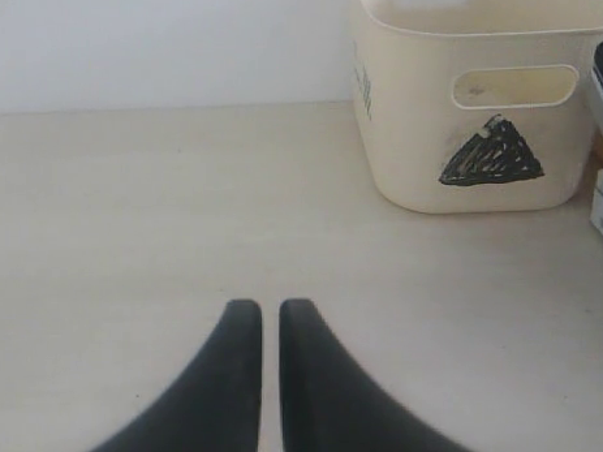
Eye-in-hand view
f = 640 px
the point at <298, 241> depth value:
46.8cm
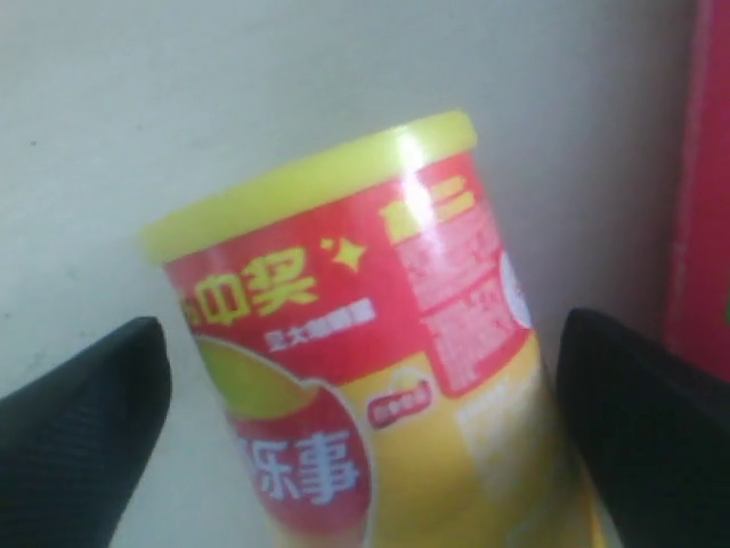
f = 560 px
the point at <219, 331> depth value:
8.4cm
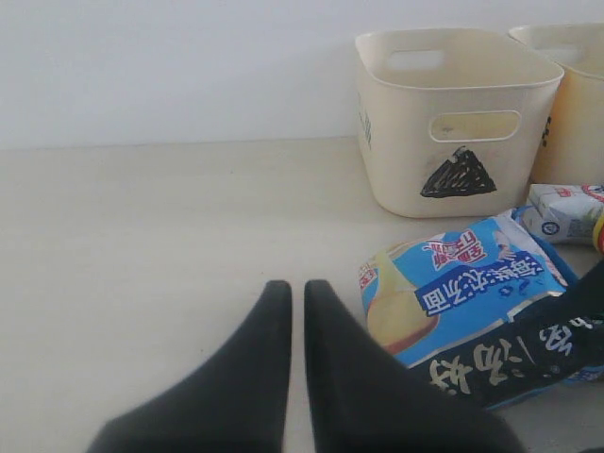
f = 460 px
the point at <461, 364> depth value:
24.4cm
